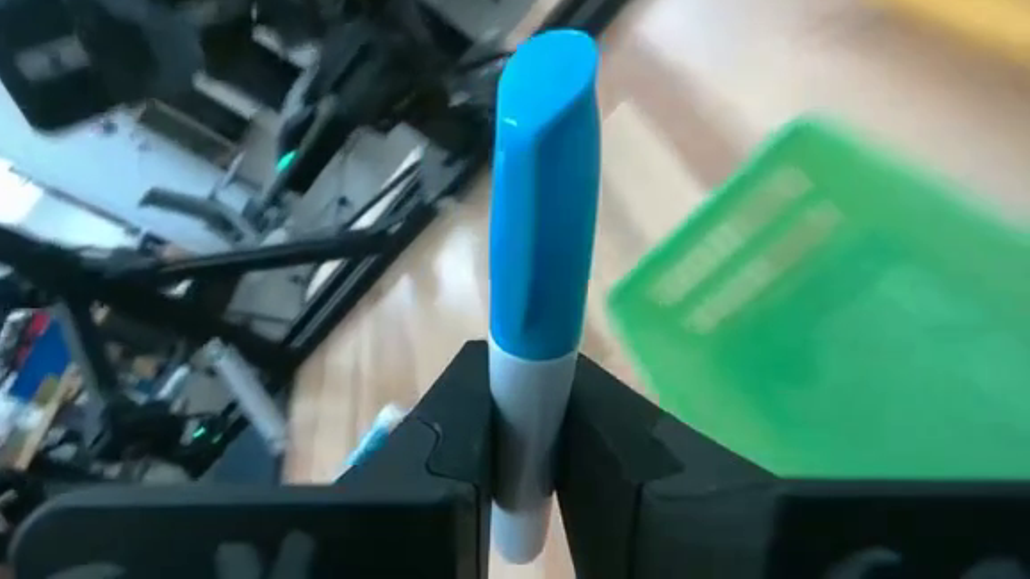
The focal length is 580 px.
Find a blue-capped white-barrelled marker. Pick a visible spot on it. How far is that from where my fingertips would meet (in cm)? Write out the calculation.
Where the fingertips would meet: at (518, 360), depth ≈ 10.9 cm
Blue-capped white-barrelled marker: at (544, 241), depth ≈ 6.5 cm
Ahead = object depth - fingertip depth = 6.5 - 10.9 = -4.4 cm
Right of the fingertips ≈ -0.1 cm
Down from the fingertips ≈ -2.1 cm
Total distance = √(ahead² + right² + down²) = √((-4.4)² + (-0.1)² + (-2.1)²) = 4.9 cm
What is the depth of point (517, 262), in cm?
6.7
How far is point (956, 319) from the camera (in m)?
0.200
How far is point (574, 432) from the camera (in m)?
0.078
